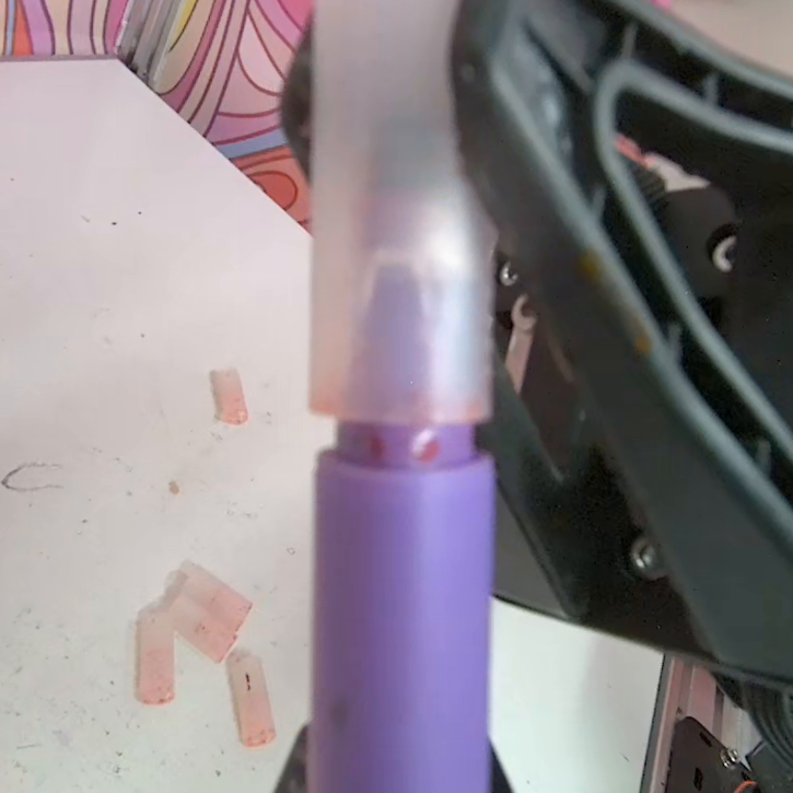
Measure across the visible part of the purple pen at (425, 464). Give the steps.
Real size ≈ 1.3 cm
Edge pixels: (318, 463), (491, 465)
Size in pixels = √((491 - 318)² + (465 - 463)²) = 173 px
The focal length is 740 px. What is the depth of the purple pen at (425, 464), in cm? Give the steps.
Distance from the camera = focal length × real size / size in pixels = 740 × 1.3 / 173 = 5.6 cm
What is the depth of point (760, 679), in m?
0.09
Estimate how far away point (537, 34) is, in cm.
5.6
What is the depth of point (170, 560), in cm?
39.1
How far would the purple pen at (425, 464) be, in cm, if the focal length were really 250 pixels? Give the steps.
Distance from the camera = focal length × real size / size in pixels = 250 × 1.3 / 173 = 1.9 cm
